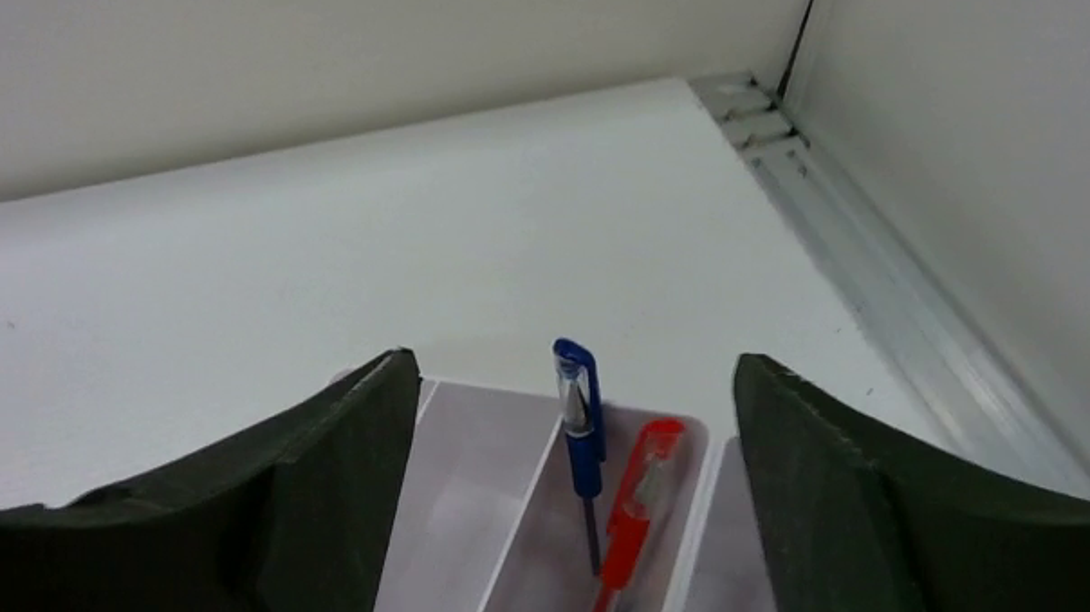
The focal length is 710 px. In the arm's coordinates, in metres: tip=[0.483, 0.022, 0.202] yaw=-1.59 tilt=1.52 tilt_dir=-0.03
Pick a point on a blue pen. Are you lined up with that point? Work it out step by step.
Blue pen: pixel (580, 390)
Spot straight below the gripper: (547, 520)
Error right in the image ~ 0.007 m
Error up in the image ~ 0.032 m
Image right, in the arm's axes = (cos(yaw), sin(yaw)) = (cos(-1.59), sin(-1.59)) = (-0.019, -1.000)
Image up, in the arm's axes = (-sin(yaw), cos(yaw)) = (1.000, -0.019)
Move = error right * image right + error up * image up = 0.007 * (-0.019, -1.000) + 0.032 * (1.000, -0.019) = (0.032, -0.008) m
Goal = tip + move = (0.483, 0.022) + (0.032, -0.008) = (0.515, 0.014) m
Distance to move = sqrt(0.032**2 + (-0.008)**2) = 0.033 m
Lined up (within 0.02 m)? 0.033 >= 0.02, so no
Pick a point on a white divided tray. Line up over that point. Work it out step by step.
White divided tray: pixel (488, 596)
Spot straight below the gripper: (547, 520)
Error right in the image ~ -0.017 m
Error up in the image ~ -0.025 m
Image right, in the arm's axes = (cos(yaw), sin(yaw)) = (cos(-1.59), sin(-1.59)) = (-0.019, -1.000)
Image up, in the arm's axes = (-sin(yaw), cos(yaw)) = (1.000, -0.019)
Move = error right * image right + error up * image up = -0.017 * (-0.019, -1.000) + (-0.025) * (1.000, -0.019) = (-0.025, 0.017) m
Goal = tip + move = (0.483, 0.022) + (-0.025, 0.017) = (0.458, 0.039) m
Distance to move = sqrt((-0.025)**2 + 0.017**2) = 0.030 m
Lined up already (within 0.02 m)? 0.030 >= 0.02, so no
